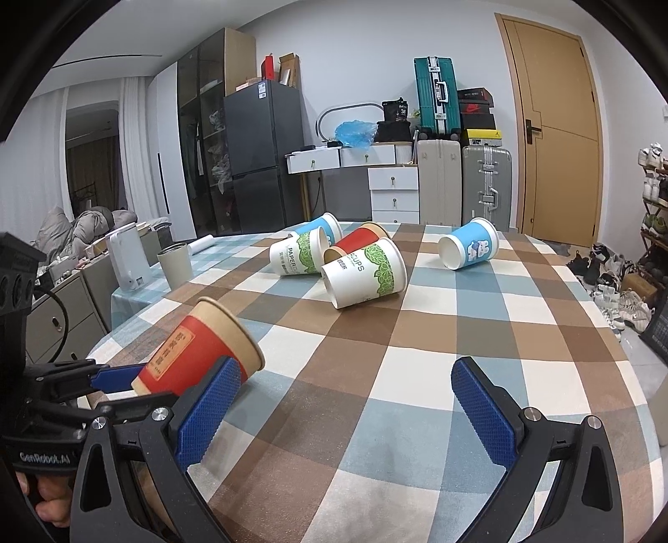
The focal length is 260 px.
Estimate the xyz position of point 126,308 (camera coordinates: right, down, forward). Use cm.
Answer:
(-78.7, 7.1, 66.7)

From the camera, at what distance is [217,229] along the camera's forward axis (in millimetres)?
2659

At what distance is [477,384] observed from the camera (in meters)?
0.08

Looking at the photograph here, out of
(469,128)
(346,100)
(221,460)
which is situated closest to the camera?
(221,460)

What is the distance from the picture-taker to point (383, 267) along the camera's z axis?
0.29m

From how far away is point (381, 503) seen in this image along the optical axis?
0.365 feet

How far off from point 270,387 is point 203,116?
2996mm

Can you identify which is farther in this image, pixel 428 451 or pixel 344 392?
pixel 344 392

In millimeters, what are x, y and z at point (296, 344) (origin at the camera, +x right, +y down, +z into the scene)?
(-52, 59, 261)

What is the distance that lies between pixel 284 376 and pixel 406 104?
2046mm

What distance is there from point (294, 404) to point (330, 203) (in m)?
2.29

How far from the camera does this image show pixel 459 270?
37.9 cm

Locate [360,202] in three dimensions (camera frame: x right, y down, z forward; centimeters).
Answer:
(13.0, -76.3, 218.8)

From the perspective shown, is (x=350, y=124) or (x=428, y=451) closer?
(x=428, y=451)

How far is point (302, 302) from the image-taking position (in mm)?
337

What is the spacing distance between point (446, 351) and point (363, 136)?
1.89 m

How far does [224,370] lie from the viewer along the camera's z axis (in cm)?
9.3

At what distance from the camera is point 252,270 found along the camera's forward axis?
46.6 centimetres

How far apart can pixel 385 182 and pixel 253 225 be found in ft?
4.10

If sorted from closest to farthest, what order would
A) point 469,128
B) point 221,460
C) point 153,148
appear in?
point 221,460 → point 469,128 → point 153,148

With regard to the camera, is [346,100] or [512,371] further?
[346,100]

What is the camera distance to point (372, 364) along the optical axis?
0.736 ft

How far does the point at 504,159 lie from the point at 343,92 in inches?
57.85
